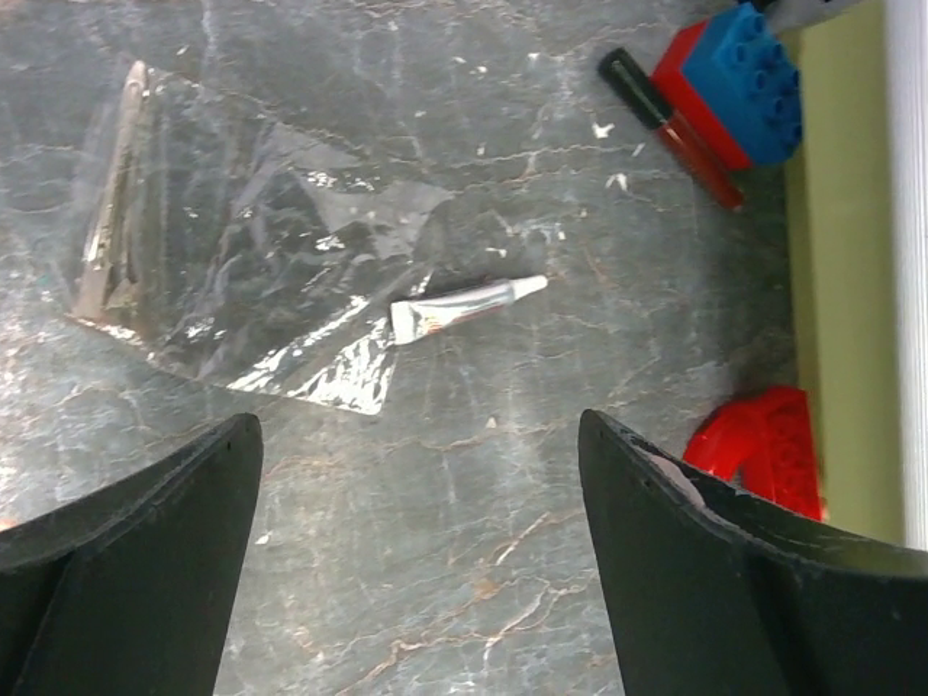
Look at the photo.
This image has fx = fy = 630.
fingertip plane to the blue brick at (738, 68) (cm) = 17.8
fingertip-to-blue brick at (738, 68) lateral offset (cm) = right: 13.6
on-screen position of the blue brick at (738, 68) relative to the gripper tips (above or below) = above
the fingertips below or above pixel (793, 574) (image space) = above
